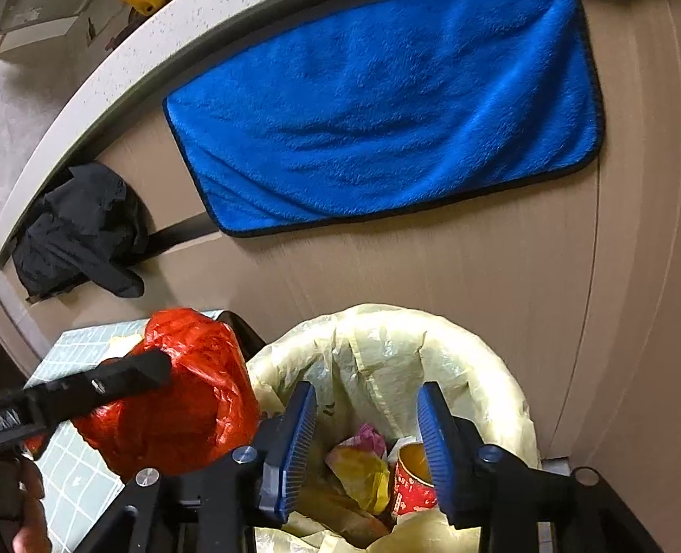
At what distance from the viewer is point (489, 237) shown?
0.27 metres

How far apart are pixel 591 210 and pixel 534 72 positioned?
0.417 ft

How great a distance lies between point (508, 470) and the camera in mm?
63

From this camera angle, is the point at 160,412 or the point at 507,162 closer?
the point at 160,412

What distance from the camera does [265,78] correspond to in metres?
0.23

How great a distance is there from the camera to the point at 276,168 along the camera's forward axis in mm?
271

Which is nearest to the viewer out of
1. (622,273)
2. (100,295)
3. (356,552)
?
(356,552)

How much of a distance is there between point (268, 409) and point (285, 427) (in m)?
0.20

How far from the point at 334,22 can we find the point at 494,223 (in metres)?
0.21

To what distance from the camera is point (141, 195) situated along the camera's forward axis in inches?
13.22

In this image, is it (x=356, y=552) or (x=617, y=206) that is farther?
(x=617, y=206)

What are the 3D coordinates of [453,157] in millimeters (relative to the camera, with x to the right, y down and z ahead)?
(82, -90, 228)

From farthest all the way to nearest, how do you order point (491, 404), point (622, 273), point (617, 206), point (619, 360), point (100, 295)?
point (100, 295) > point (619, 360) > point (622, 273) > point (617, 206) > point (491, 404)

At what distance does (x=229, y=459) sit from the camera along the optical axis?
0.07 metres

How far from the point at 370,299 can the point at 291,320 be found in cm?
10.3

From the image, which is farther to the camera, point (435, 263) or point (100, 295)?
point (100, 295)

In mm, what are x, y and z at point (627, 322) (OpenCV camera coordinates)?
(296, 41, 249)

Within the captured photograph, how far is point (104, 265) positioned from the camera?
0.39m

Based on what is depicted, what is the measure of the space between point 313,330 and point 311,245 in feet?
0.27

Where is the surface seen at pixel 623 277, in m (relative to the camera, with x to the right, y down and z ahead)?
(0.275, -0.006, 0.241)

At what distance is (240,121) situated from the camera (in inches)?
9.99

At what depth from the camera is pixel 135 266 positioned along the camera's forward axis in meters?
0.40

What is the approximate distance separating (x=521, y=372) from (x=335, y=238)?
26.6 cm
